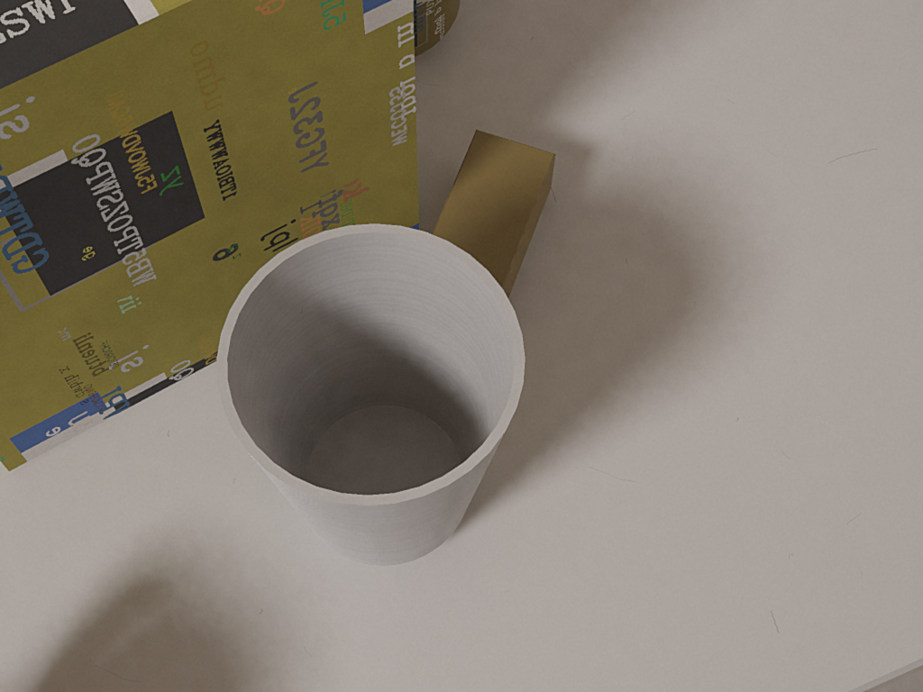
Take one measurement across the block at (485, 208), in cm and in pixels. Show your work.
True size: about 3.5 cm
Endpoints: (449, 194), (535, 227)
Apparent size = sqrt((535 - 449)^2 + (227 - 194)^2) = 92 px
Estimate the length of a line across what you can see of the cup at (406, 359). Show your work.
True size: about 8.8 cm
Endpoints: (267, 475), (497, 285)
Apparent size = sqrt((497 - 267)^2 + (475 - 285)^2) = 298 px
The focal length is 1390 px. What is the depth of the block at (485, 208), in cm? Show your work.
Distance from the camera = focal length * true size / apparent size = 1390 * 3.5 / 92 = 52.9 cm
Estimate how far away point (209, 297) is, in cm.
47.9
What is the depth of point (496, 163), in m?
0.529
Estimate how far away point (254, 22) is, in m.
0.371
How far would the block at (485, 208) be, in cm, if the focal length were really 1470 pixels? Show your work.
Distance from the camera = focal length * true size / apparent size = 1470 * 3.5 / 92 = 55.9 cm
